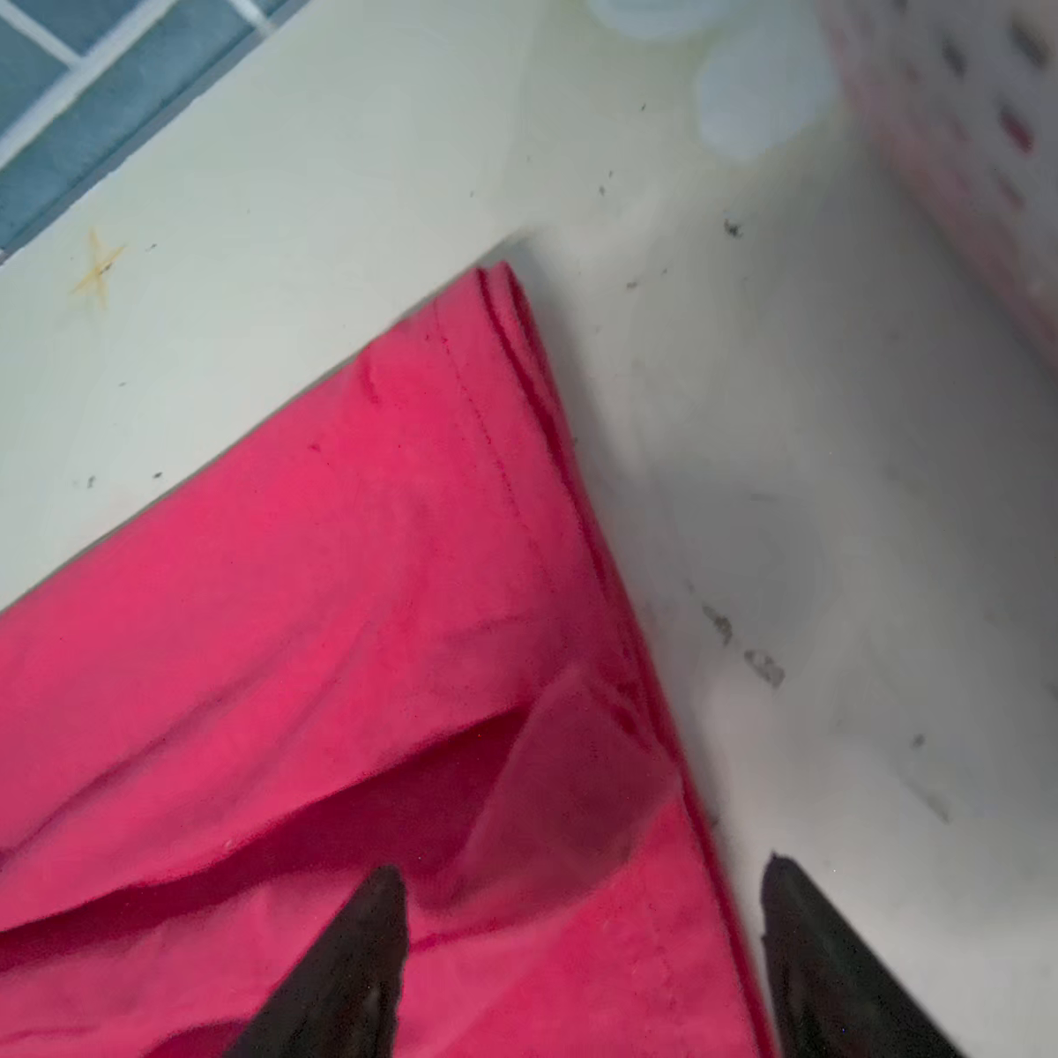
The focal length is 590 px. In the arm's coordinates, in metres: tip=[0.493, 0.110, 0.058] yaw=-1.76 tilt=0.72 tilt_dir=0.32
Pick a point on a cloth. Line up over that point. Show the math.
Cloth: at (311, 597)
Going straight down, the gripper lands at: (614, 846)
Gap right in the image ≈ -0.088 m
Gap up in the image ≈ 0.048 m
Image right, in the arm's axes = (cos(yaw), sin(yaw)) = (cos(-1.76), sin(-1.76)) = (-0.188, -0.982)
Image up, in the arm's axes = (-sin(yaw), cos(yaw)) = (0.982, -0.188)
Move = gap right × image right + gap up × image up = -0.088 × (-0.188, -0.982) + 0.048 × (0.982, -0.188) = (0.064, 0.077) m
New position = tip + move = (0.493, 0.110) + (0.064, 0.077) = (0.557, 0.187) m
Length of the move = √(0.064² + 0.077²) = 0.100 m
Lined up already (within 0.02 m)? 0.100 ≥ 0.02, so no
